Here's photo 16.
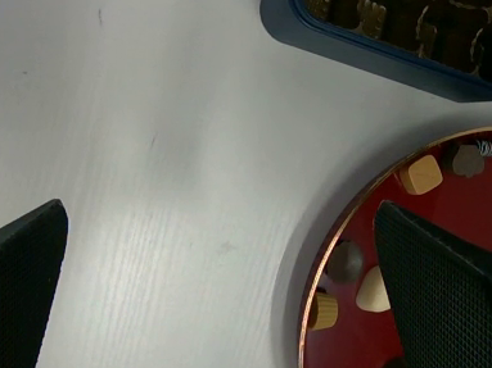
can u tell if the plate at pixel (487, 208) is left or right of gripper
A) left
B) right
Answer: B)
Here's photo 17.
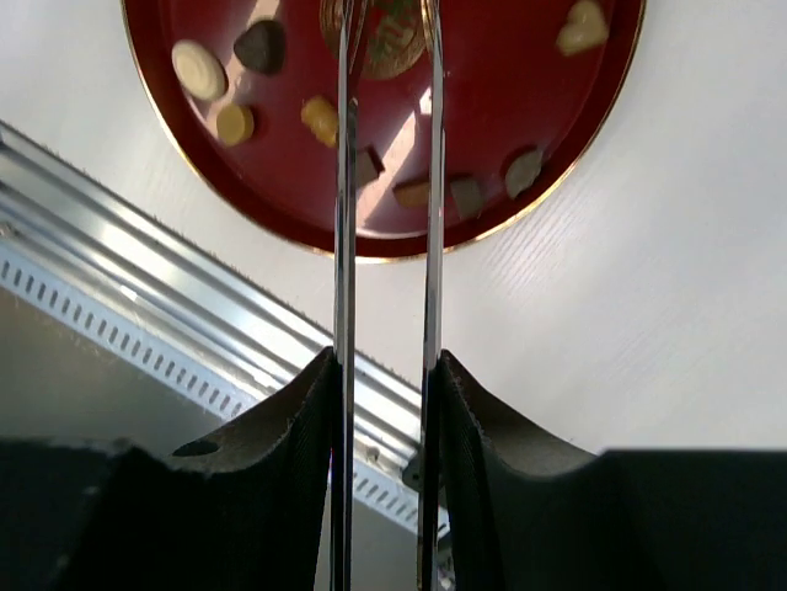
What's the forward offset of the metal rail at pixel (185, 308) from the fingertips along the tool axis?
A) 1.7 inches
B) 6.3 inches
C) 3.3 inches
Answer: B)
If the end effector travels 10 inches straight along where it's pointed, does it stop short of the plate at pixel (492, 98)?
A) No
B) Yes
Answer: A)
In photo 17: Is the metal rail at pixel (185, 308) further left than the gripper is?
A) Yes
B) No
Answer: A)
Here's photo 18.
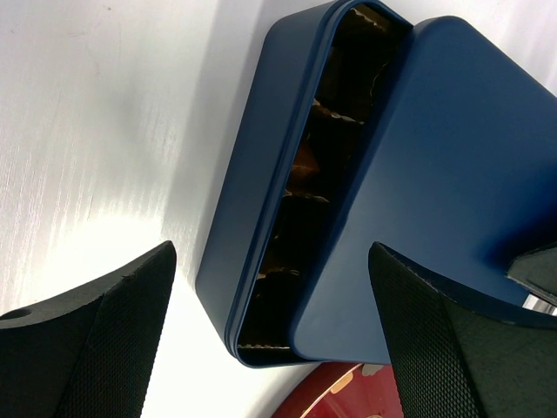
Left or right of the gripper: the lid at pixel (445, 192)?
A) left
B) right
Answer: B)
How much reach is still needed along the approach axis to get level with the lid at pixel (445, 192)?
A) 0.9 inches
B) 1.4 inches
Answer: B)
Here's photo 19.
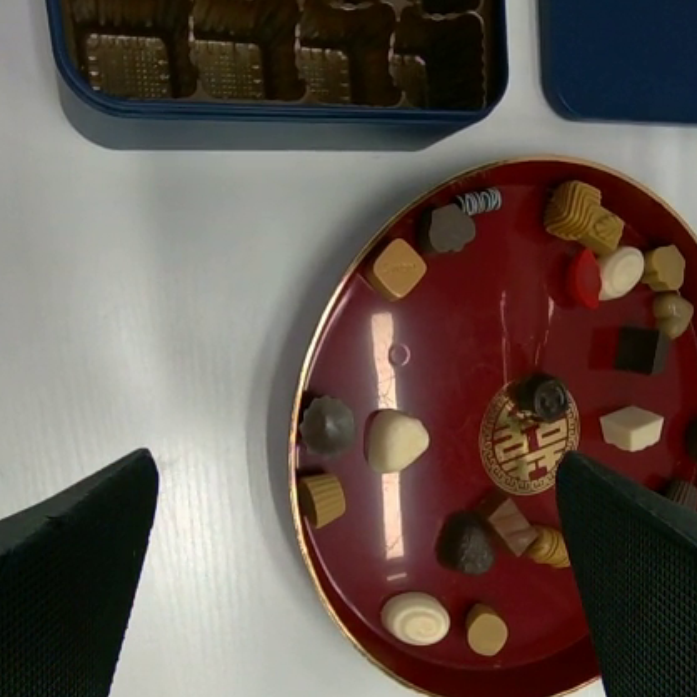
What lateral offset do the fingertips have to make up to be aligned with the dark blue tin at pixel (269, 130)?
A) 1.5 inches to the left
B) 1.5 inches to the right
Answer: A)
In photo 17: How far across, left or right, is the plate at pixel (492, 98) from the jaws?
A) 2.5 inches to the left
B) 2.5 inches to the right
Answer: B)
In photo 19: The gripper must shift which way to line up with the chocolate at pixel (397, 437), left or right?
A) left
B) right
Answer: B)
